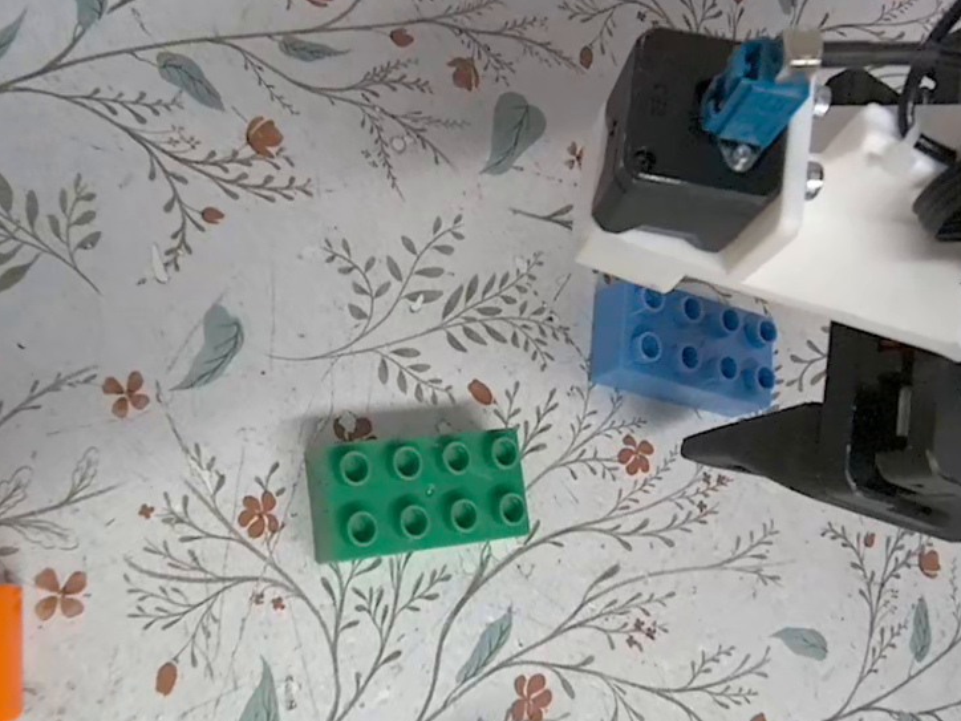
the green brick located at x=401, y=494 aperture needed:
3.0 cm
the green brick located at x=401, y=494 estimated length:
6.5 cm
